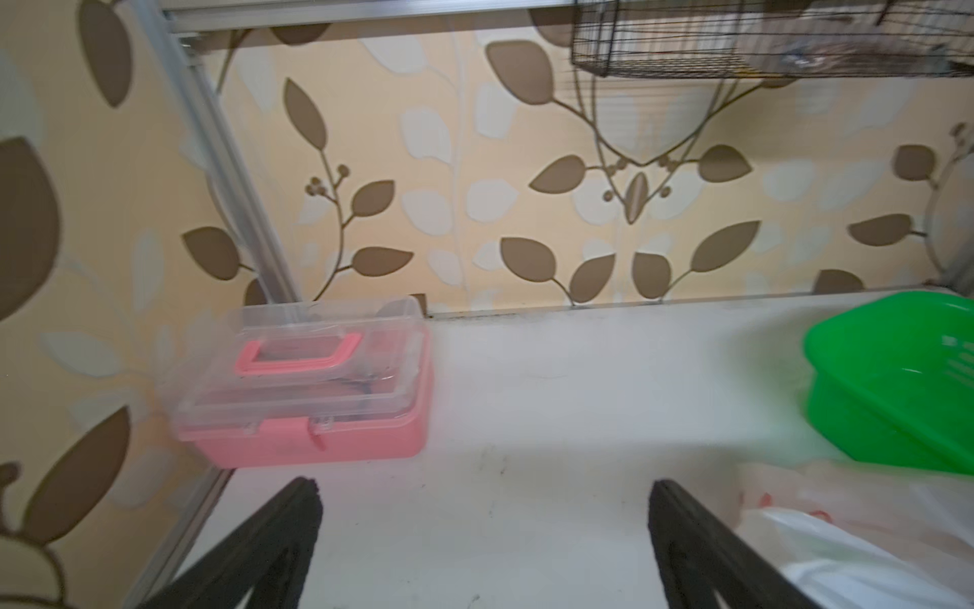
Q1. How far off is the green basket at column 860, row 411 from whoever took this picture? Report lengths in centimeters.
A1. 33.5

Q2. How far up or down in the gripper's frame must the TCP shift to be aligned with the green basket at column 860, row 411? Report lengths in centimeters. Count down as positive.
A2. 15.2

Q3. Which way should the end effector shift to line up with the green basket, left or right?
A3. right

